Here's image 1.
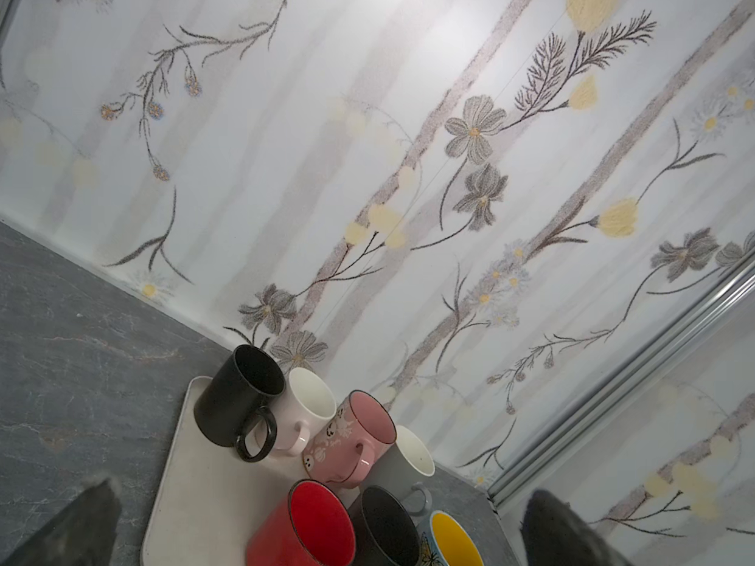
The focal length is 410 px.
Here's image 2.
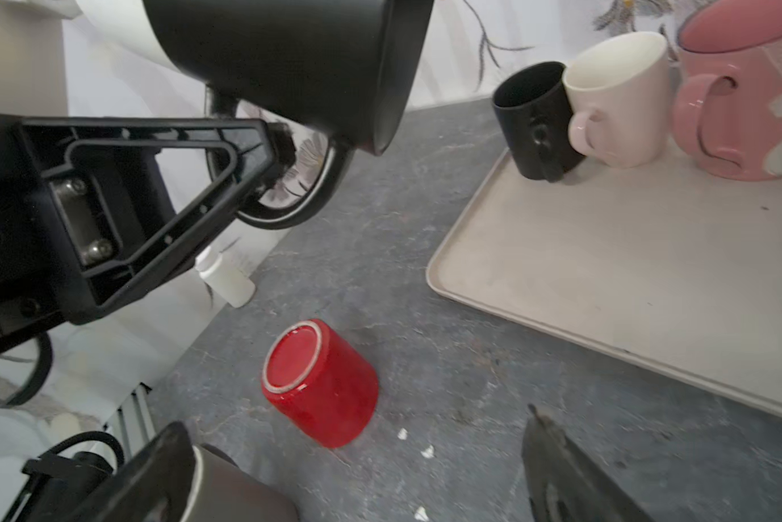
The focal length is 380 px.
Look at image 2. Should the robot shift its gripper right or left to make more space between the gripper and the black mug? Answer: left
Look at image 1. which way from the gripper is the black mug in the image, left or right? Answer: left
